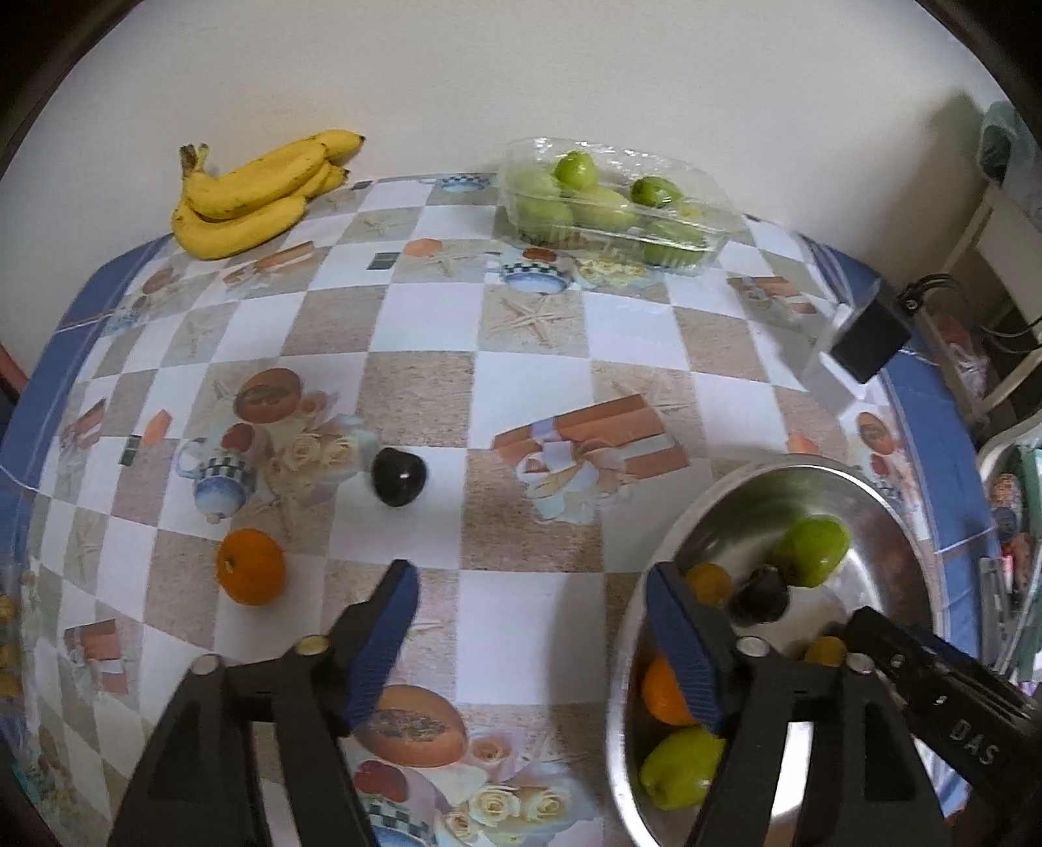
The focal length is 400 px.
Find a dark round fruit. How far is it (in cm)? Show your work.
Location: (399, 476)
Opposite edges: (387, 505), (405, 451)
Apparent size = sqrt((405 - 387)**2 + (505 - 451)**2) = 57 px
True size ~ 2.6 cm
Distance = focal length * true size / apparent size = 400 * 2.6 / 57 = 18.2 cm
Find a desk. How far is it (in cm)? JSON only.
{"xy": [516, 630], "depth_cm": 16.4}
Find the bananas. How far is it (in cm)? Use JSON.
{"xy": [254, 193], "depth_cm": 23.5}
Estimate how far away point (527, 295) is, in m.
0.247
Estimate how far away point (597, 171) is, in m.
0.285
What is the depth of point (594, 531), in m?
0.185
